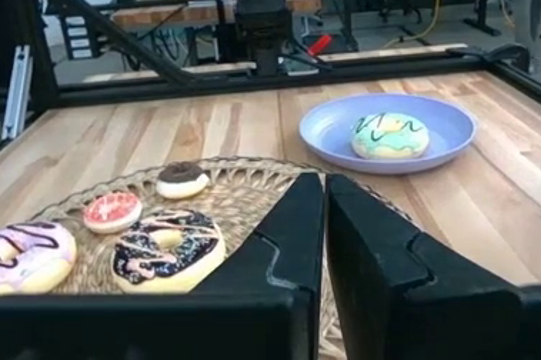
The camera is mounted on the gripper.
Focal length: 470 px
Operator: By how much, and which way, is the white-green donut at [388, 133] off to the side of the gripper (cm)?
Robot: The TCP must translate sideways to align with the white-green donut at [388, 133], by 9.8 centimeters right.
Operator: In the direction the gripper is pointing, how far off is the white-green donut at [388, 133] (cm)?
Robot: Along where the gripper points, the separation between its tips and the white-green donut at [388, 133] is 35.9 centimeters.
